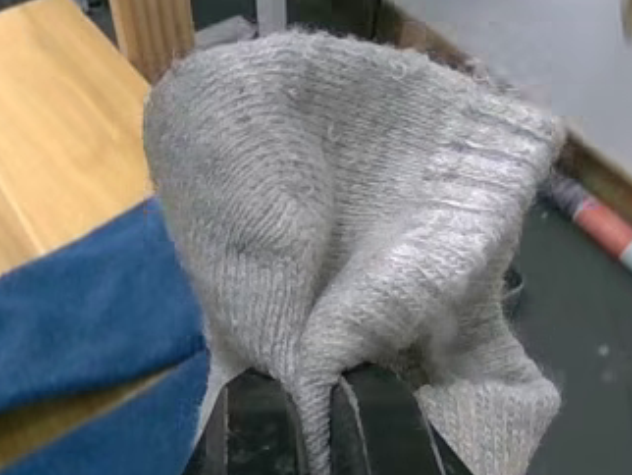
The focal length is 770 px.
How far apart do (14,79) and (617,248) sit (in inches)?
37.93

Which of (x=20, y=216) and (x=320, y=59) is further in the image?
(x=20, y=216)

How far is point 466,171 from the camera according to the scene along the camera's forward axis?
0.11 meters

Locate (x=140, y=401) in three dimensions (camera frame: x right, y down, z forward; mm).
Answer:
(-64, 60, 273)

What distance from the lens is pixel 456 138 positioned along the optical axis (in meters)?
0.11

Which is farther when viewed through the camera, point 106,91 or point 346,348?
point 106,91

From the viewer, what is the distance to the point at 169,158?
0.10m

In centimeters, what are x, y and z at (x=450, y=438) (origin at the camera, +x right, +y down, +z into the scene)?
(1.9, 2.8, 10.7)

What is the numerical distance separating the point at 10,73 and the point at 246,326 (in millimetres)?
403

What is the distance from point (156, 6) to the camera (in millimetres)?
437

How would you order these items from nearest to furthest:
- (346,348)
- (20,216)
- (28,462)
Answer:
(346,348)
(28,462)
(20,216)

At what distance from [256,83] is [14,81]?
37.7cm

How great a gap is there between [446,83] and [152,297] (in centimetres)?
21.7

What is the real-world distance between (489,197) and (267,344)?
0.04 meters

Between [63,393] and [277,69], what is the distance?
0.20 metres

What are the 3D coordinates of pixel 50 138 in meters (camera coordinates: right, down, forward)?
(-0.140, -0.052, 0.397)

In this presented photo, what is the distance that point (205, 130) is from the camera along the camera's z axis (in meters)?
0.10

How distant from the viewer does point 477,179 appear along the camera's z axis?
108 millimetres

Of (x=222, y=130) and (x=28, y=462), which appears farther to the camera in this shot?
(x=28, y=462)

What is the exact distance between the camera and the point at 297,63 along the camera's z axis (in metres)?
0.11

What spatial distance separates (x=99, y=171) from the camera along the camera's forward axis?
0.38 m

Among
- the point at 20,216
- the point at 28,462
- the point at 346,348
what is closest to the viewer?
the point at 346,348

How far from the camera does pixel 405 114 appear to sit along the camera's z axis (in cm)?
11.0
